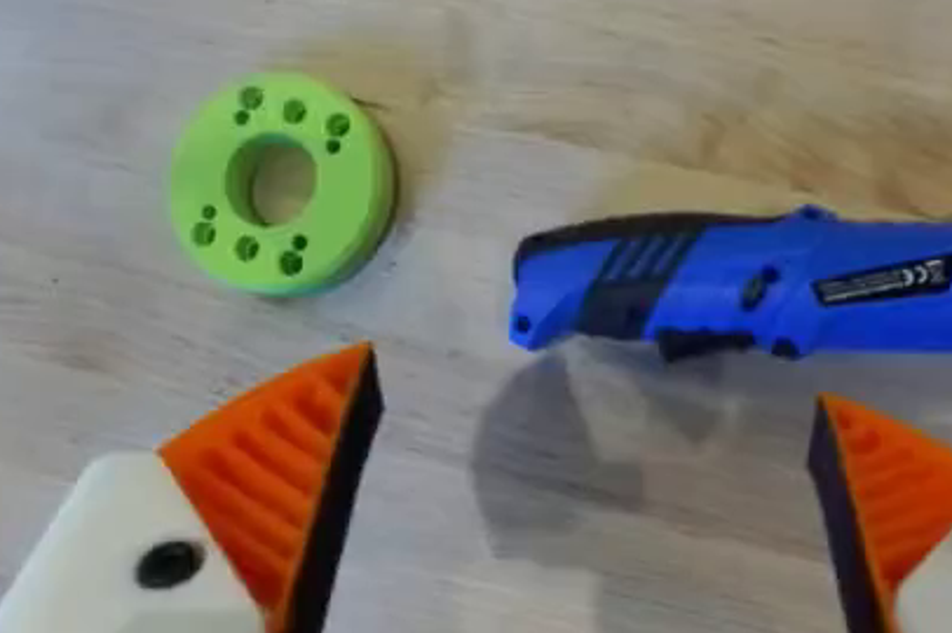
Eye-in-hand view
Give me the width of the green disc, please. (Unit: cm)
9.0 cm
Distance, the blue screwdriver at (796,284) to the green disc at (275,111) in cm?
21.2 cm
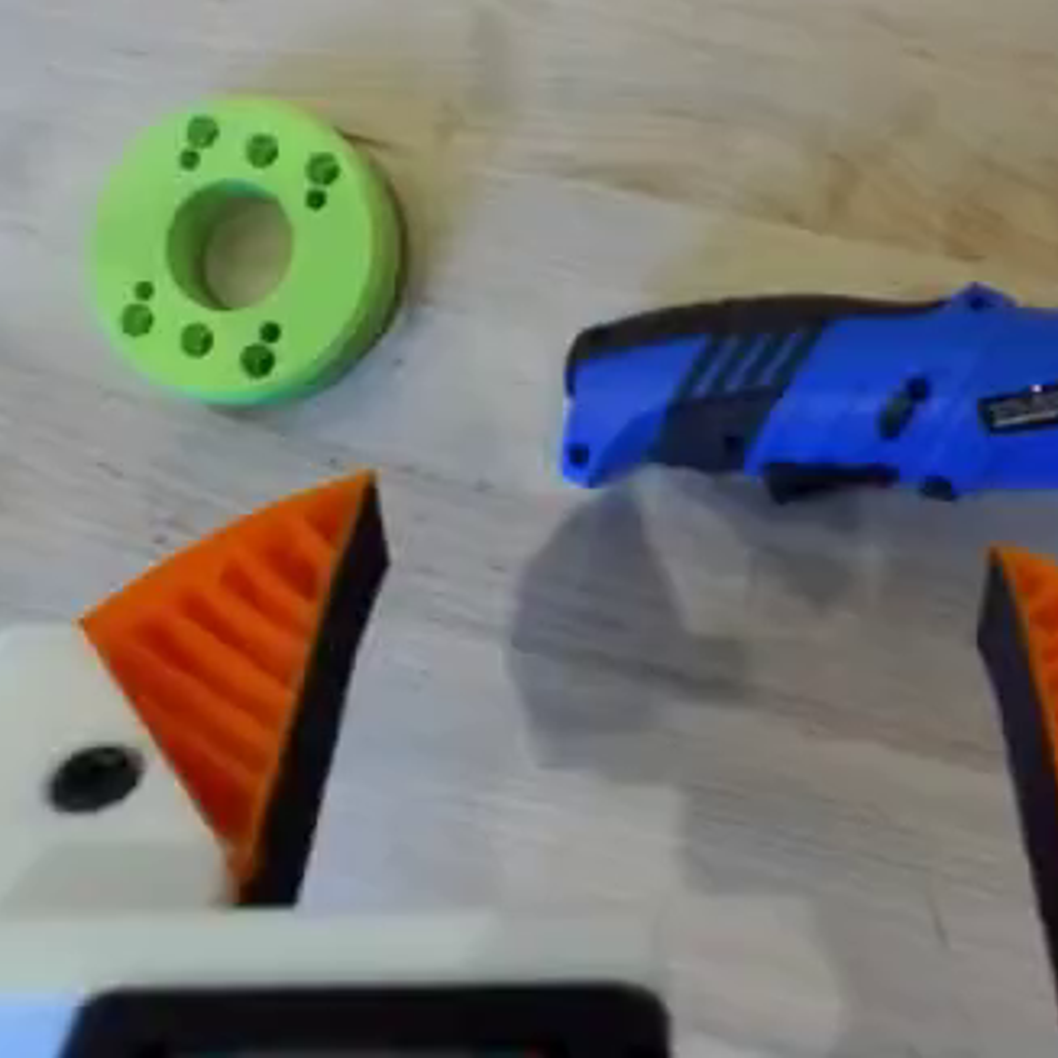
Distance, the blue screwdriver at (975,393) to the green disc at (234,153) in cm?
21.7 cm
